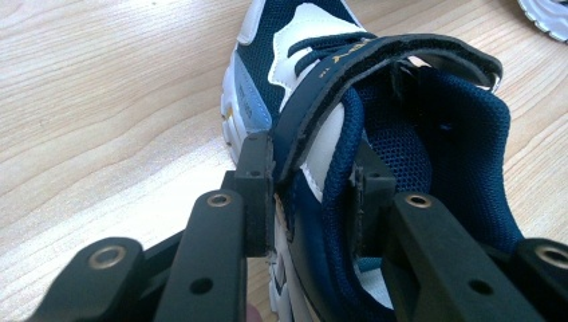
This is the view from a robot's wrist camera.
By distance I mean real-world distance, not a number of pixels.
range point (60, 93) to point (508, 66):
0.320 meters
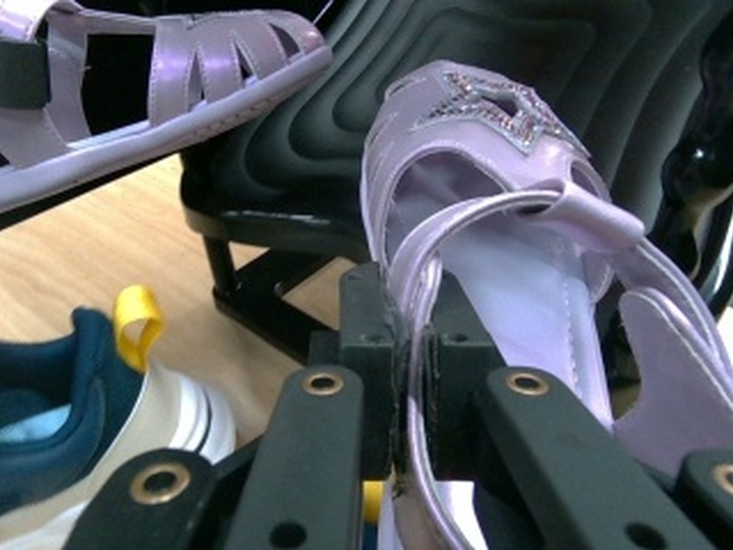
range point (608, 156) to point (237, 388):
0.235 meters
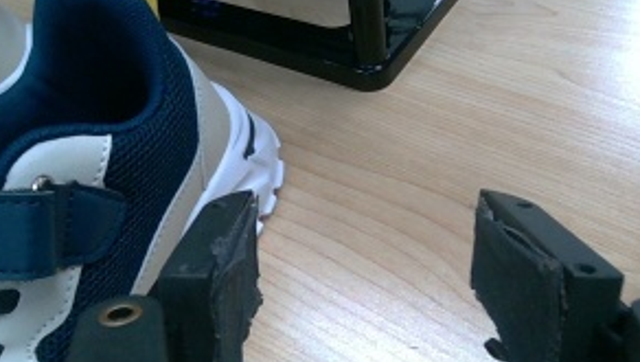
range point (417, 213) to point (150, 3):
0.131 meters
